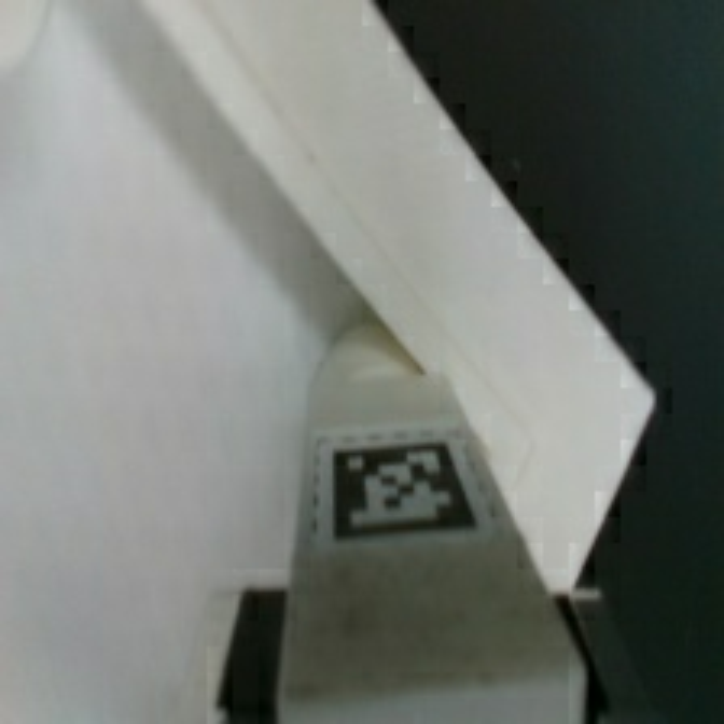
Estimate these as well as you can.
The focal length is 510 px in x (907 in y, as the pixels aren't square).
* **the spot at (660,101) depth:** 5.4 inches.
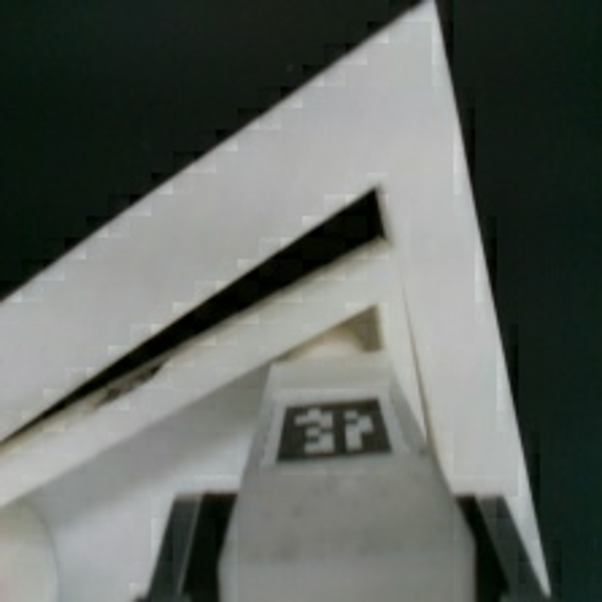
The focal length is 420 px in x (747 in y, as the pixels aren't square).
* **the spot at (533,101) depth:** 5.1 inches.
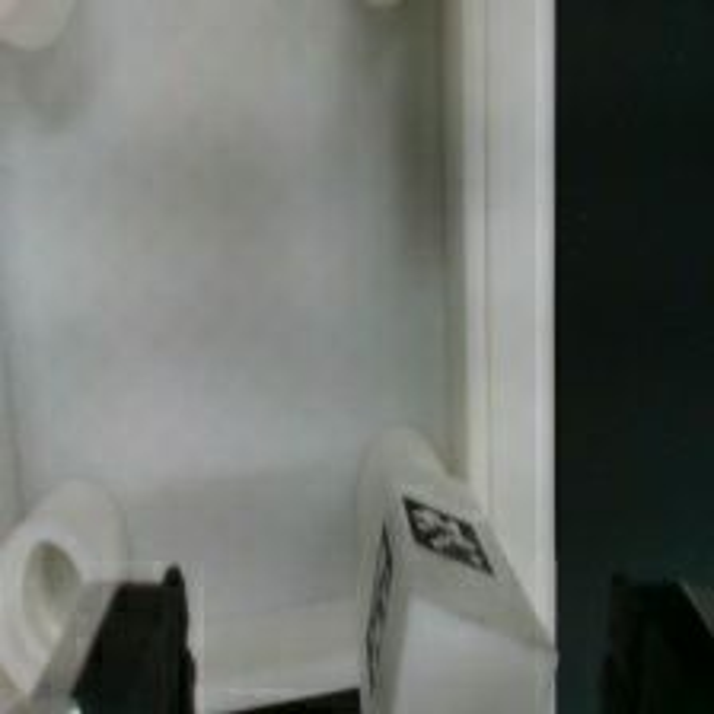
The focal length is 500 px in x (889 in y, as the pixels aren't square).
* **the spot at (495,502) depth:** 6.4 inches.
